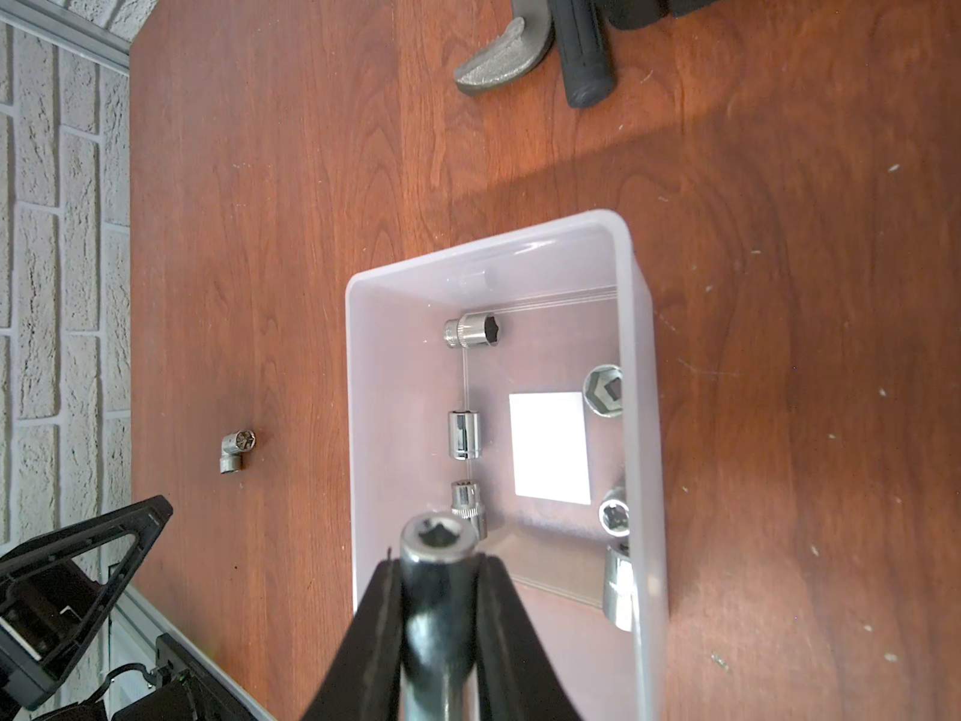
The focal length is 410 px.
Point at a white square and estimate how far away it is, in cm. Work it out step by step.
Position in the image: (547, 416)
Endpoints: (512, 451), (586, 446)
Size in the image = sqrt((586 - 512)**2 + (451 - 446)**2) = 74 px
True size ~ 3.4 cm
Distance from the camera = focal length * true size / size in the image = 410 * 3.4 / 74 = 18.8 cm
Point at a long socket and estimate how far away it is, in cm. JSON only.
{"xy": [439, 539], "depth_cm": 7.8}
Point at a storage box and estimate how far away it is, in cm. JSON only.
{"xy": [559, 281], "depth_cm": 15.9}
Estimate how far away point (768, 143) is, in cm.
14.1
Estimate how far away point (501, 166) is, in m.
0.205
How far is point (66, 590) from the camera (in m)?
0.223
